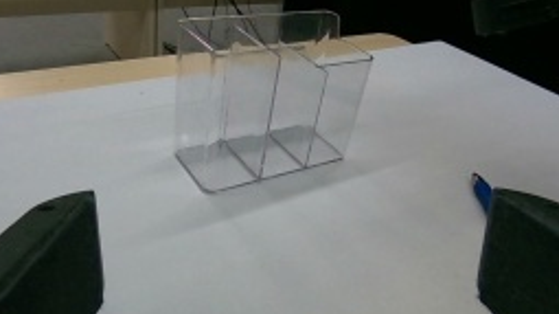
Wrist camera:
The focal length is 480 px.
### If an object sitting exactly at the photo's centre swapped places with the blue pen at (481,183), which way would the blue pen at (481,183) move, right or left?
Left

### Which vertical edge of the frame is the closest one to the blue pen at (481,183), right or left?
Right

